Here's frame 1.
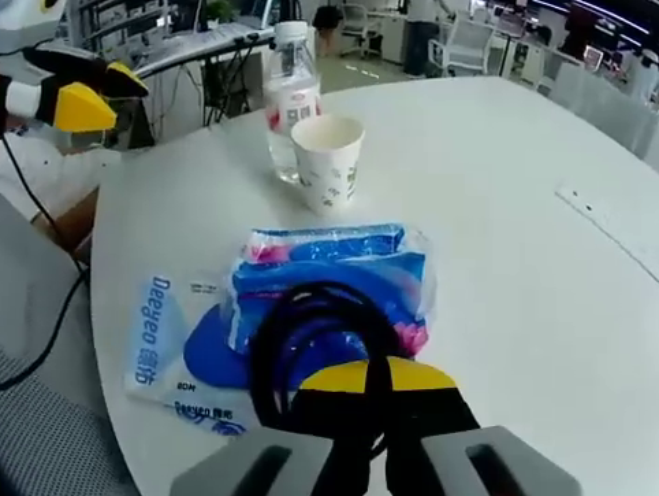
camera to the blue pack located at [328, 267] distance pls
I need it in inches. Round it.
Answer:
8
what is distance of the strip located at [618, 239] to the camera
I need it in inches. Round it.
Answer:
10
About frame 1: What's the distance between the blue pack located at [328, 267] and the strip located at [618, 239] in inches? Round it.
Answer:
16
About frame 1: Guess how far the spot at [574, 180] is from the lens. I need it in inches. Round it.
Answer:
13
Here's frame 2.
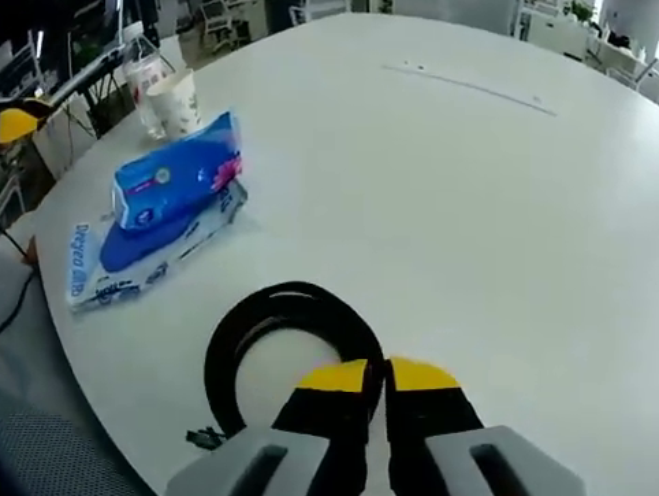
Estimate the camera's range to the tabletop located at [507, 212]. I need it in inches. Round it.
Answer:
8
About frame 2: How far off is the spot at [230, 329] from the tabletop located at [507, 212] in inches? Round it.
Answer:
9
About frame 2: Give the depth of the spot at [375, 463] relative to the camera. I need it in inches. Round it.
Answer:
5
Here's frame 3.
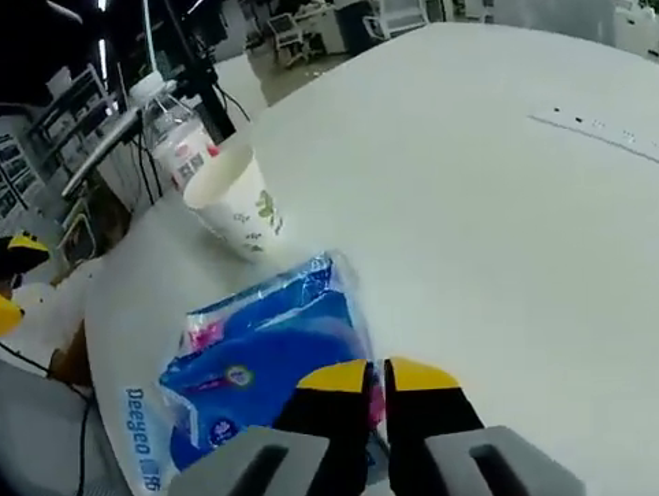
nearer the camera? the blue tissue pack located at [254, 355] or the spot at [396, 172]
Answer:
blue tissue pack located at [254, 355]
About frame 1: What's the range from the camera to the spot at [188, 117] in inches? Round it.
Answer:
55
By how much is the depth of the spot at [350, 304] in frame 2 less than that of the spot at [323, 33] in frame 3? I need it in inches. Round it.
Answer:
122
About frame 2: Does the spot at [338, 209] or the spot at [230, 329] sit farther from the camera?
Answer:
spot at [338, 209]
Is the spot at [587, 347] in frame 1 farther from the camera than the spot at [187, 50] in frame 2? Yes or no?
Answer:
no
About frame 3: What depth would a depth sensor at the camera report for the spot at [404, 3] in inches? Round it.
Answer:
73
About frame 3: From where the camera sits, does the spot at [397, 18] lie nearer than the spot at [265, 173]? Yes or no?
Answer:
no
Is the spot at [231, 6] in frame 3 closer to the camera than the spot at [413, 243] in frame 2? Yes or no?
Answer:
no
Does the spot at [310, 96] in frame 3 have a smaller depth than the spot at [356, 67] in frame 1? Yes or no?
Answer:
yes
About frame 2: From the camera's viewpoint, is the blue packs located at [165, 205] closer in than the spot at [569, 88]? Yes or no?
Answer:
yes
